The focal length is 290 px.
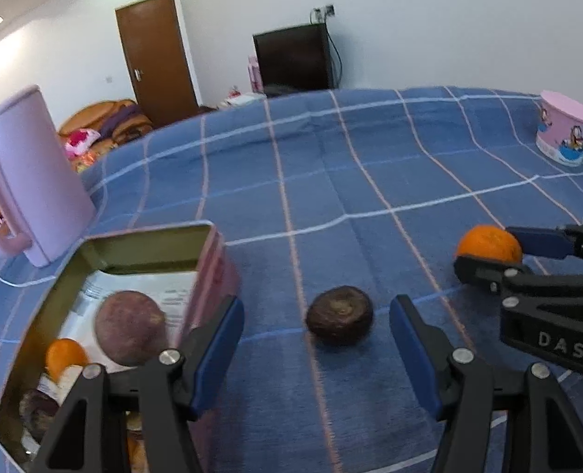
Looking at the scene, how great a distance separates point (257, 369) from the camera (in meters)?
0.150

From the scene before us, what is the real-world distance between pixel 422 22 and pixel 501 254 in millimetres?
1284

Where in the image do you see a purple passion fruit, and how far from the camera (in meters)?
(129, 327), 0.135 meters

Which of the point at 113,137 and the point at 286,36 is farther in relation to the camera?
the point at 113,137

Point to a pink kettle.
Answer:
[26, 175]

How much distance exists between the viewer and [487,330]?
0.134 m

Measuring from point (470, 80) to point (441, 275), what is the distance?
1152 mm

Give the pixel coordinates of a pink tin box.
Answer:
[212,277]

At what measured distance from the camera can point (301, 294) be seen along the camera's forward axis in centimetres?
18.5

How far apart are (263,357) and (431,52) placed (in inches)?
52.60

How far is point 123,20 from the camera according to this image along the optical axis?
2515mm

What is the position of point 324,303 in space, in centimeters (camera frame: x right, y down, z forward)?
(1.8, 3.7, 15.0)

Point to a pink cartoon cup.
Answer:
[565,132]

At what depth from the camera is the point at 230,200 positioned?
292 millimetres

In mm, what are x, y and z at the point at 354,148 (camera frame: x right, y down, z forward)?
(74, -105, 322)

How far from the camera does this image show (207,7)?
2.305 metres

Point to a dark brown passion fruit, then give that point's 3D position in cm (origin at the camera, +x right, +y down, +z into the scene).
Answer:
[340, 315], at (2.5, 4.2, 14.3)

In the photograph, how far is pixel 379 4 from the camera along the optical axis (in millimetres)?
986

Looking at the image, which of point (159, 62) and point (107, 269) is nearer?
point (107, 269)

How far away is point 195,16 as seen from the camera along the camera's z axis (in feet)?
8.756

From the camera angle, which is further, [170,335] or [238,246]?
[238,246]

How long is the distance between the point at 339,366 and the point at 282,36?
1876 mm
